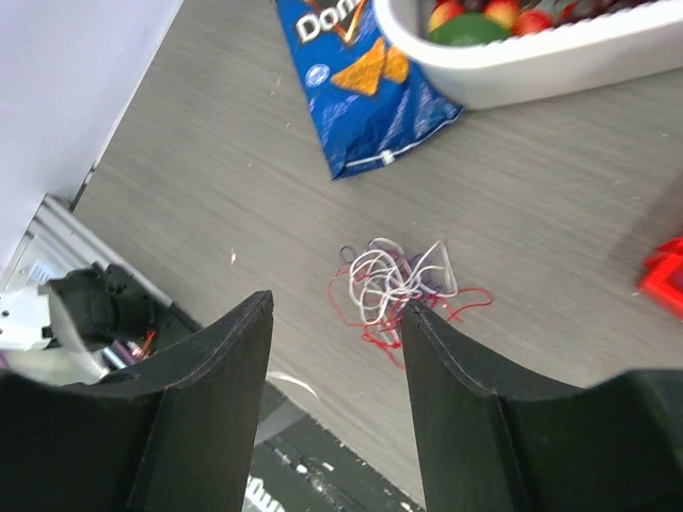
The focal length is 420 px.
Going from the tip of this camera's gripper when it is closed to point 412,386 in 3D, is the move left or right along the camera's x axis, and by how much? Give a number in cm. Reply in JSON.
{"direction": "right", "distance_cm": 2.4}

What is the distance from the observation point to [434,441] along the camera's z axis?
97 mm

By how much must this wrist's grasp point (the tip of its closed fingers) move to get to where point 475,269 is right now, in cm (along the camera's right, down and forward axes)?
(14.1, -0.4, 28.7)

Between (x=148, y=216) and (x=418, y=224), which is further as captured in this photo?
(x=148, y=216)

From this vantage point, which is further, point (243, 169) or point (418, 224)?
point (243, 169)

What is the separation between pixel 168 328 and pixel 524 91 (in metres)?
0.509

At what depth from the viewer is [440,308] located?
1.456 feet

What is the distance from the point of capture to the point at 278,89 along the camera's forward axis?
0.558 meters

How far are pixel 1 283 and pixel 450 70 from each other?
787mm

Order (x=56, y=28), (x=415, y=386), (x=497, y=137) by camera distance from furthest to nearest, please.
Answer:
1. (x=56, y=28)
2. (x=497, y=137)
3. (x=415, y=386)

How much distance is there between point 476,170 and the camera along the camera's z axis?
449 millimetres

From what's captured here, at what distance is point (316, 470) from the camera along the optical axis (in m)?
0.468

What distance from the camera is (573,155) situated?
41.6cm

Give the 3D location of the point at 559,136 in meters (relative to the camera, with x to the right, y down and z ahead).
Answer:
(0.221, -0.122, 0.423)

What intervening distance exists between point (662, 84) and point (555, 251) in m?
0.186

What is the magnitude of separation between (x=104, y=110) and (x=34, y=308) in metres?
0.395

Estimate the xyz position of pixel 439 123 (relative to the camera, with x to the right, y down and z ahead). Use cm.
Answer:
(10.2, -14.0, 44.1)

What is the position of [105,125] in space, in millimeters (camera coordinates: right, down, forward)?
(-396, -217, 688)

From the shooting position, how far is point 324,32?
512mm

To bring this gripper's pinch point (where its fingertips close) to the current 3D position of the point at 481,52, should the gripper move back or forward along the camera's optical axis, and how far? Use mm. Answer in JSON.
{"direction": "forward", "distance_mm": 162}

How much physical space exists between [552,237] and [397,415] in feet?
0.797

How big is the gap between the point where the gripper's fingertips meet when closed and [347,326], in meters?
0.335

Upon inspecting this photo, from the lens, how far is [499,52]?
307 millimetres

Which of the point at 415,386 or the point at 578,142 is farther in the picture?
the point at 578,142

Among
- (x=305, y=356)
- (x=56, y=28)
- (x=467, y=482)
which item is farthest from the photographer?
(x=56, y=28)

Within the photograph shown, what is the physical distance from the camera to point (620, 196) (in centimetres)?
39.6

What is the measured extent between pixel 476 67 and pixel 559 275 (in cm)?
21.6
